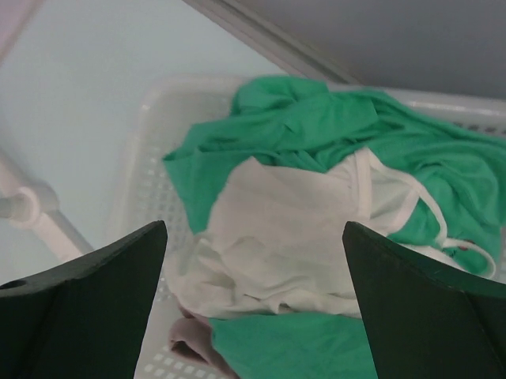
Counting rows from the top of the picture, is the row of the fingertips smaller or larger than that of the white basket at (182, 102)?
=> larger
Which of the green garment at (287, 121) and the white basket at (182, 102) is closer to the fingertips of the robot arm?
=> green garment
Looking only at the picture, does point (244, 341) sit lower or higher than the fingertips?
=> lower
